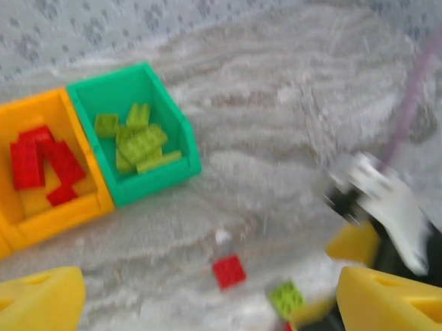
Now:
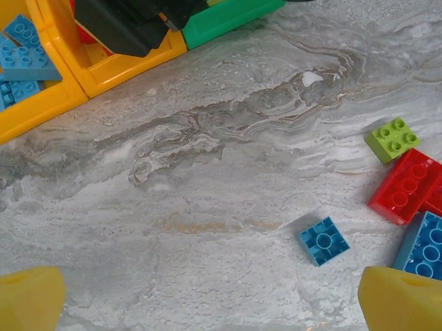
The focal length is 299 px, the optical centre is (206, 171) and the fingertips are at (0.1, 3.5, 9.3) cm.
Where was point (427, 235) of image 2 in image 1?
out of view
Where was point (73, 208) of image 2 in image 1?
out of view
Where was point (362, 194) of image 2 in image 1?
out of view
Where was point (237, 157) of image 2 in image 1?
[154, 311]
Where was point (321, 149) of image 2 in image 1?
[229, 305]
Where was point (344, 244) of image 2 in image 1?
out of view
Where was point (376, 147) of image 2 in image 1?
[274, 304]
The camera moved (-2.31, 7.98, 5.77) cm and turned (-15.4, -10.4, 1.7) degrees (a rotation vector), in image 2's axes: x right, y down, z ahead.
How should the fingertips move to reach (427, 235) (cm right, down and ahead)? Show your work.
In image 1: out of view, so can't triangulate
Estimated depth ≈ 24.7 cm
Right of the camera ≈ 18.6 cm
Down from the camera ≈ 5.4 cm
From the fingertips = (right, down, depth) − fingertips = (18.6, 5.4, 24.7) − (0.1, 3.5, 9.3) = (18.5, 1.9, 15.4) cm
Would closing now pinch that exact spot? no
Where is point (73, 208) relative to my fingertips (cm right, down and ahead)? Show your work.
In image 1: out of view, so can't triangulate
Estimated depth ≈ 31.9 cm
Right of the camera = (x − centre x) × depth / focal length = (73 − 206) × 31.9 / 299 = -14.2 cm
Down from the camera = (y − centre y) × depth / focal length = (208 − 171) × 31.9 / 299 = 3.9 cm
From the fingertips = (right, down, depth) − fingertips = (-14.2, 3.9, 31.9) − (0.1, 3.5, 9.3) = (-14.3, 0.4, 22.6) cm
Would closing now pinch that exact spot? no
